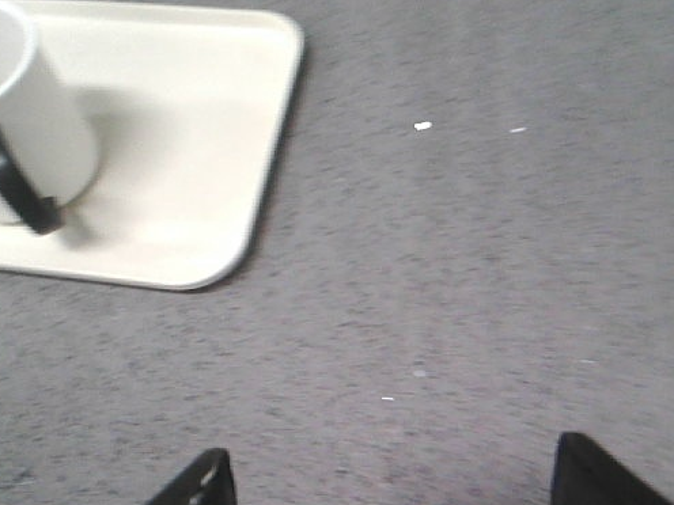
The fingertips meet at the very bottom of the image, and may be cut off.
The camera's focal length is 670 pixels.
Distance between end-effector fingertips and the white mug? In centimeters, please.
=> 31.9
